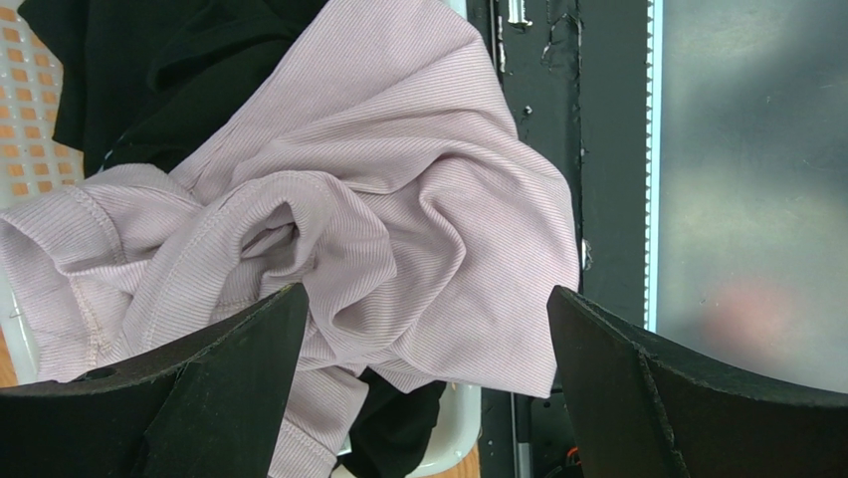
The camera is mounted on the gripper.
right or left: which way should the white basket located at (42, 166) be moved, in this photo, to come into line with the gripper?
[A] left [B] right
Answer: [B] right
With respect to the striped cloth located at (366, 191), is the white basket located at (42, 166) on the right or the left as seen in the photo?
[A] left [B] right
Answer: [A] left
